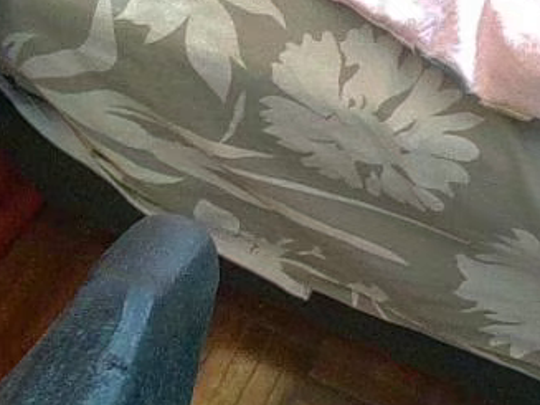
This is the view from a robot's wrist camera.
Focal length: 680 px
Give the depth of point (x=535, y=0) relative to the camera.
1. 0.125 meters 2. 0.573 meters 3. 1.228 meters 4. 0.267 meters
4

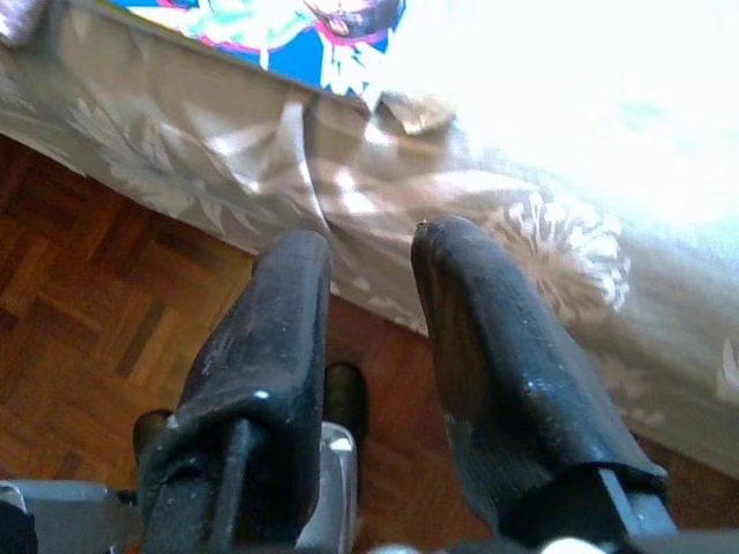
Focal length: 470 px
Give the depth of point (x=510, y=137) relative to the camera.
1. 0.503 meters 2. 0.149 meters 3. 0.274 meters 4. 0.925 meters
3

